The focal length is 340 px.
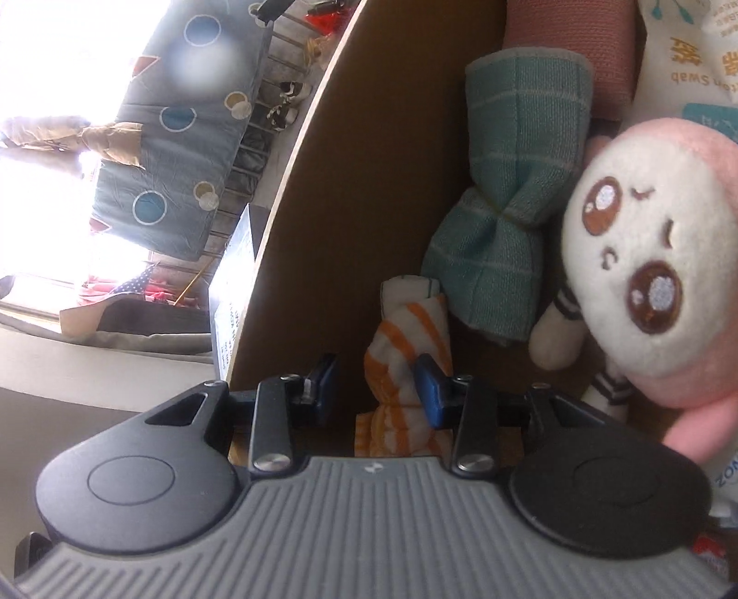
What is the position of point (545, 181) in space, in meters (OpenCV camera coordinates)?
(0.079, -0.046, 0.140)

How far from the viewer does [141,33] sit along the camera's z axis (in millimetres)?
1346

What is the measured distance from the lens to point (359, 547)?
0.126ft

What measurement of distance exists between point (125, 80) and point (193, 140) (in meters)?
0.682

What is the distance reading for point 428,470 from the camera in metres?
0.056

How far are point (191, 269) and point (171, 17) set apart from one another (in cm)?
176.2

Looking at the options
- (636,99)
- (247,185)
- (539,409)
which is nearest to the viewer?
(539,409)

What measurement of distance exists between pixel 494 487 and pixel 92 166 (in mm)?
2258

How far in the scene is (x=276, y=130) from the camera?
2.027 m

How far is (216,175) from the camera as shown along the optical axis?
6.507ft

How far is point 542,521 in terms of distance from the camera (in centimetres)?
4.0

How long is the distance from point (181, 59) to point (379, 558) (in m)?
2.319

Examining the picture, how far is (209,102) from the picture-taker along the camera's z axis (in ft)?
5.706

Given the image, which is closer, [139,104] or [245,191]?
[139,104]

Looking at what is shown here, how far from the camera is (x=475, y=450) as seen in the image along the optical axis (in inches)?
2.36

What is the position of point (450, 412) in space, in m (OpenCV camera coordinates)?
(0.021, 0.036, 0.088)

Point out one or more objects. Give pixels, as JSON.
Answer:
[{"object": "pink plush doll", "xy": [646, 277]}, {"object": "teal checked cloth", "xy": [512, 194]}]

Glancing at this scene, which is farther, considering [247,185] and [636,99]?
[247,185]
